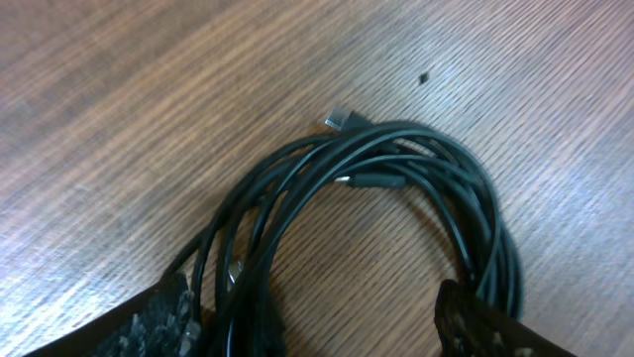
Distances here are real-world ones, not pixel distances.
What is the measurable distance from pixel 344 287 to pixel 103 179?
0.096 metres

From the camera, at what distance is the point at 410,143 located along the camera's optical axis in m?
0.136

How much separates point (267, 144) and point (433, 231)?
0.259 feet

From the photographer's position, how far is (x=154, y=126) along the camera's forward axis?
11.5cm

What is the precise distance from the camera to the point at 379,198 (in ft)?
0.437

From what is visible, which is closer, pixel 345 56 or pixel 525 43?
pixel 345 56

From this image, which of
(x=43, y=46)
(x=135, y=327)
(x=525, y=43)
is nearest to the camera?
(x=135, y=327)

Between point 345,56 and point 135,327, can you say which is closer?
point 135,327

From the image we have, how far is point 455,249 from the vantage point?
139 millimetres

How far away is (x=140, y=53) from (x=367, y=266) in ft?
0.387

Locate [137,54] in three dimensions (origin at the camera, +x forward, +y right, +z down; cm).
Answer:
(11.5, -6.5, -4.5)

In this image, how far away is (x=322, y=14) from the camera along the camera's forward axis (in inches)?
5.22

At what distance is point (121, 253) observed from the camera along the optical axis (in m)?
0.110

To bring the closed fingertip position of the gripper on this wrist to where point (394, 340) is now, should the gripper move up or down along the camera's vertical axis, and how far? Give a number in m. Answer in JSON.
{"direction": "down", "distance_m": 0.032}

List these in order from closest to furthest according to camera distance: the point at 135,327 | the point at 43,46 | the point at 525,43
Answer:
the point at 135,327, the point at 43,46, the point at 525,43

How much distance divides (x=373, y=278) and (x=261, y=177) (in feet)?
0.201

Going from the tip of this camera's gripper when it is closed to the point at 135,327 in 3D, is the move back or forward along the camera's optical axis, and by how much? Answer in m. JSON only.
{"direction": "back", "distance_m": 0.028}

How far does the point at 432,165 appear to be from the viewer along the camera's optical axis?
0.125 metres

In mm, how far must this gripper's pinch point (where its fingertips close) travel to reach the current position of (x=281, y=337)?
36

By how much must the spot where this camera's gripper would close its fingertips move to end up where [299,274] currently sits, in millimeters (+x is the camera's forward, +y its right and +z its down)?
(29, -6, 3)

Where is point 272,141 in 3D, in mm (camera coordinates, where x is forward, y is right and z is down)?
(125, -17, -15)

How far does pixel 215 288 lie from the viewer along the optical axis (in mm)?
113

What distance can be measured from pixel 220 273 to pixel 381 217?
6.6cm

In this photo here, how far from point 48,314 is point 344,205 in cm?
10.8

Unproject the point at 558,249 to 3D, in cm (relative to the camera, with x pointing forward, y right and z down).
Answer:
(15.3, 11.6, 3.4)

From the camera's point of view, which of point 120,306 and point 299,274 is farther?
point 299,274

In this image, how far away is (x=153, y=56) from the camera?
0.116 m
